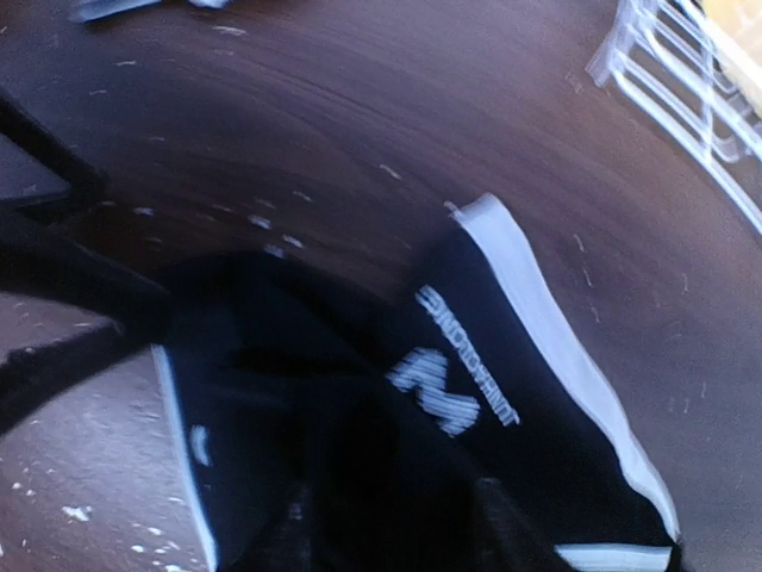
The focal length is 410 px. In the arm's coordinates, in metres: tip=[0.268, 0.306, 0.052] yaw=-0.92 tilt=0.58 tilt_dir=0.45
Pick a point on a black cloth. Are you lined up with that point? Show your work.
Black cloth: pixel (524, 395)
Spot straight below the gripper: (382, 473)
Error right in the image ≈ 0.052 m
Error up in the image ≈ 0.021 m
Image right, in the arm's axes = (cos(yaw), sin(yaw)) = (cos(-0.92), sin(-0.92)) = (0.606, -0.796)
Image up, in the arm's axes = (-sin(yaw), cos(yaw)) = (0.796, 0.606)
Move = error right × image right + error up × image up = 0.052 × (0.606, -0.796) + 0.021 × (0.796, 0.606) = (0.048, -0.029) m
Goal = tip + move = (0.268, 0.306) + (0.048, -0.029) = (0.316, 0.277) m
Distance to move = √(0.048² + (-0.029)²) = 0.056 m
Lined up (within 0.02 m)? 0.056 ≥ 0.02, so no
